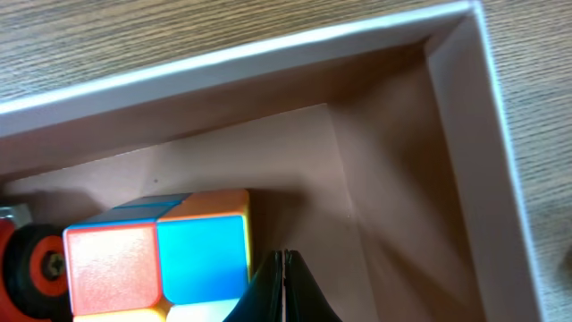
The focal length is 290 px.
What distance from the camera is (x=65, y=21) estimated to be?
4.89 inches

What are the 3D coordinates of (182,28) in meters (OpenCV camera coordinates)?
(-0.046, -0.060, 0.129)

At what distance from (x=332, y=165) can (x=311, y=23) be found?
0.219ft

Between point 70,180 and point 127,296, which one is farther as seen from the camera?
point 70,180

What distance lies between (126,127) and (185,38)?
6.7 cm

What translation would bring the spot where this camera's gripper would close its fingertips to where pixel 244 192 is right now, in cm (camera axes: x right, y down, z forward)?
(-1.6, -2.1, 2.5)

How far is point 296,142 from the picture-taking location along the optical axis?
0.13 m

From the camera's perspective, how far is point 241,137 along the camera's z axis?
0.13m

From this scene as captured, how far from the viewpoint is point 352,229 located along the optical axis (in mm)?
139

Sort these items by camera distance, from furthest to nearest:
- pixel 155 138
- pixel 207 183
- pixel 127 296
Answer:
pixel 207 183 → pixel 155 138 → pixel 127 296

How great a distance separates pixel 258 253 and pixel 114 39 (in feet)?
0.38

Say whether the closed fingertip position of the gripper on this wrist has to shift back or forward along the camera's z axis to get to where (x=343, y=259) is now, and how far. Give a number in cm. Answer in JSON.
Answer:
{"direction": "forward", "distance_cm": 4.3}

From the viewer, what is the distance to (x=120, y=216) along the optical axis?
0.286 feet

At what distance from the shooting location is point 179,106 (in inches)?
2.88

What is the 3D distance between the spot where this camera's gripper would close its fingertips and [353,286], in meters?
0.06

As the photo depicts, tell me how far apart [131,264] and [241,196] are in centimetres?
4.2

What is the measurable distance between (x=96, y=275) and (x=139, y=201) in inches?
1.63

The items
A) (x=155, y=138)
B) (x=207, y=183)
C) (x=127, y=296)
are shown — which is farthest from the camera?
(x=207, y=183)

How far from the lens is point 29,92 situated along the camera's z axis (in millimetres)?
124

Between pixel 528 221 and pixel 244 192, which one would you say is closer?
pixel 244 192

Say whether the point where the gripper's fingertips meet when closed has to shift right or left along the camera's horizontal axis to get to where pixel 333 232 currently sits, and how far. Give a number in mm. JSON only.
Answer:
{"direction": "right", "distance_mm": 23}

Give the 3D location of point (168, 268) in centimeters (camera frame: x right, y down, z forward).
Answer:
(-3.3, 3.0, 8.1)

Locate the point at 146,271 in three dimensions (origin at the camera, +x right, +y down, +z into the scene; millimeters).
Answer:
(-39, 30, 80)

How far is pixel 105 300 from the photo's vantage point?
79 millimetres

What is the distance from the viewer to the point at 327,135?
0.14 meters

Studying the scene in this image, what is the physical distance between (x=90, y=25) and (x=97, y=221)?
93 millimetres
